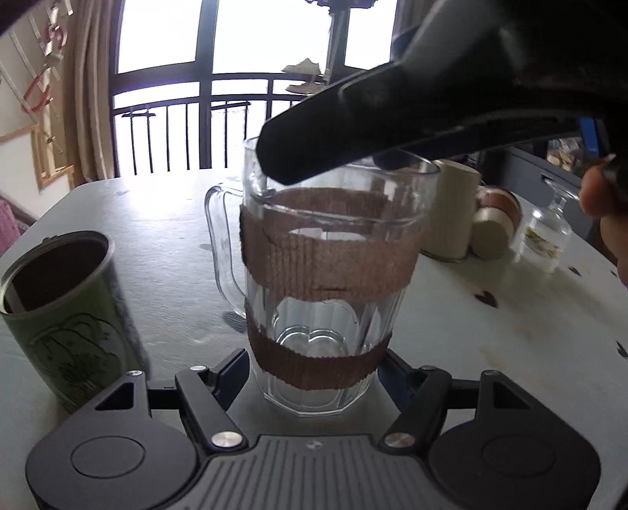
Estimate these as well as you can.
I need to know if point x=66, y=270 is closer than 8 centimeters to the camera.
no
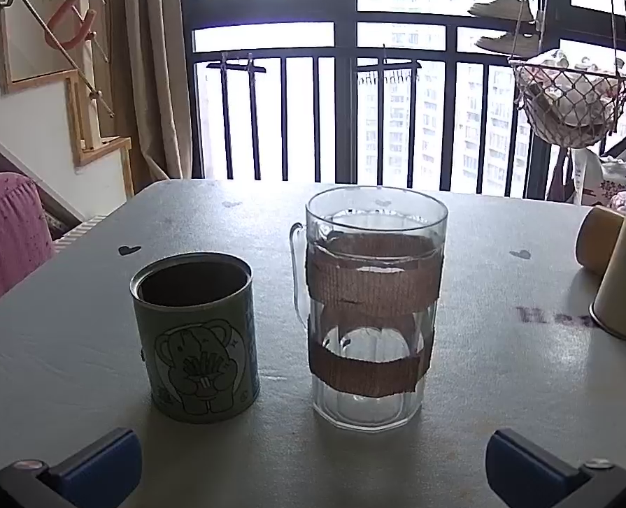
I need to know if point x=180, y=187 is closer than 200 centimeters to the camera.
yes
